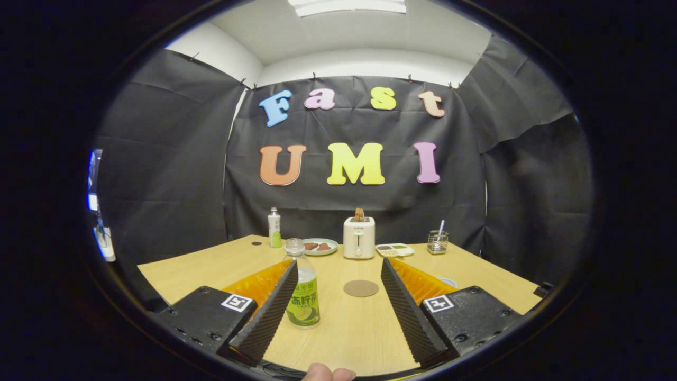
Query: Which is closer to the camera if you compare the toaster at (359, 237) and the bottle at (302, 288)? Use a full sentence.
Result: Between the toaster at (359, 237) and the bottle at (302, 288), the one that comes first in depth is the bottle.
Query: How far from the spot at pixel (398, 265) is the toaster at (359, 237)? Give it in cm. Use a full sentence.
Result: distance from the toaster at (359, 237) to the spot at pixel (398, 265) is roughly 50.9 centimeters
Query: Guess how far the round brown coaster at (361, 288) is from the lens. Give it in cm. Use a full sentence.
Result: In camera coordinates, the round brown coaster at (361, 288) has a depth of 36.8 centimeters.
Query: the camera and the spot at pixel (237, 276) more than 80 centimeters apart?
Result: no
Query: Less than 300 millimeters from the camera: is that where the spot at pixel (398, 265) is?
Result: yes
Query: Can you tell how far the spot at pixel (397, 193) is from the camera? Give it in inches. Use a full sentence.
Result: In this image, the depth of the spot at pixel (397, 193) is roughly 37.0 inches.
